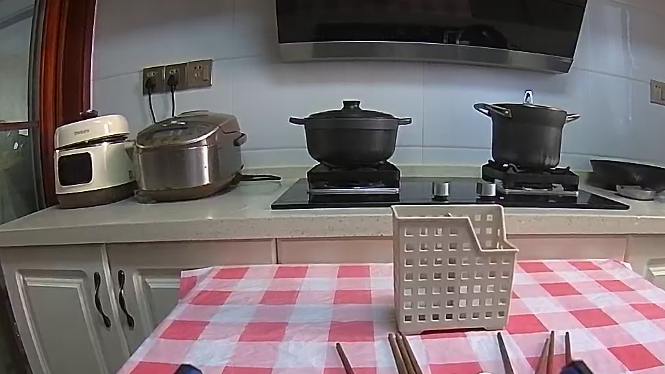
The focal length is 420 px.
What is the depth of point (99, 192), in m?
0.93
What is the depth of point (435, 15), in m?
1.06
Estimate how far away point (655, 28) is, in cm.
123.2
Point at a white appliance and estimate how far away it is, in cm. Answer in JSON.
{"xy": [93, 161], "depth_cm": 90.1}
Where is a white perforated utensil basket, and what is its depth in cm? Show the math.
Pixel: (451, 254)
Edges: (394, 271), (514, 267)
Size in the image = sqrt((514 - 394)^2 + (271 - 267)^2) = 120 px
True size ≈ 14.7 cm
Distance from the camera = focal length * true size / size in the image = 420 * 14.7 / 120 = 51.5 cm
